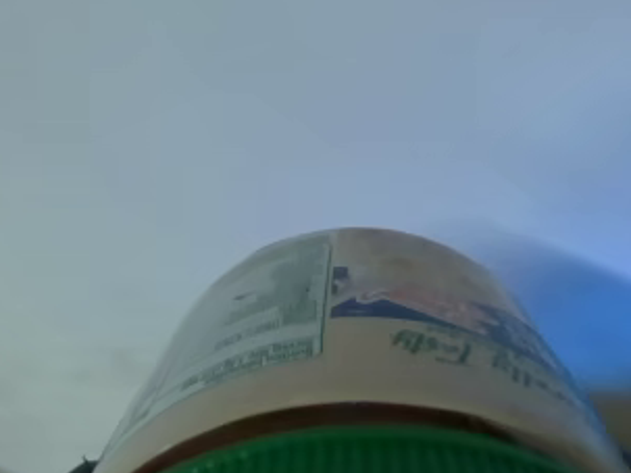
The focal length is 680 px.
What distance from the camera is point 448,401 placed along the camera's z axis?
0.208 feet

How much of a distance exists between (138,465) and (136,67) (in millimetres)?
128

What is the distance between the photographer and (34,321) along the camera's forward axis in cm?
26.7

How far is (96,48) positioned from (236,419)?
135 mm

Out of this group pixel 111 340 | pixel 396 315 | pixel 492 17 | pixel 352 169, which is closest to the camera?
pixel 396 315

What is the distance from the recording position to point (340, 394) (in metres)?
0.064

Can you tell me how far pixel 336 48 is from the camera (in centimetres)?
15.1

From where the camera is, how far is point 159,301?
232mm

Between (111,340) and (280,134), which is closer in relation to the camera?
(280,134)

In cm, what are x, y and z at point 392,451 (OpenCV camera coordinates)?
(0.7, 1.8, 5.7)

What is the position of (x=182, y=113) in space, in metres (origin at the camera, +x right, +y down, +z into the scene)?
(-0.034, -0.031, 0.177)

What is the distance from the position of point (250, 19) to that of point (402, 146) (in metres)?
0.045

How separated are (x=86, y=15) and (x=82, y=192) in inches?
2.30

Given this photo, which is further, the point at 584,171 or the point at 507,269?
the point at 507,269

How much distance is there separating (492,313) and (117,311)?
0.184 metres

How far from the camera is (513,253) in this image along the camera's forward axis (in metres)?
0.173

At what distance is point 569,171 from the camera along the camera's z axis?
151 mm

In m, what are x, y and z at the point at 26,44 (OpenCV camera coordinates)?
(-0.074, -0.049, 0.180)

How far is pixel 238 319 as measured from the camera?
84 mm

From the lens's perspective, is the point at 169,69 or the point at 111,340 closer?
the point at 169,69

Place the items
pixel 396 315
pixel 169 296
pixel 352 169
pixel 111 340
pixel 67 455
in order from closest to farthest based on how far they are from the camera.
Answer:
pixel 396 315, pixel 352 169, pixel 169 296, pixel 111 340, pixel 67 455

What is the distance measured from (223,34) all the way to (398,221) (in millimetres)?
63

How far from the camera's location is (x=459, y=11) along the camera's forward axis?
13.7 cm
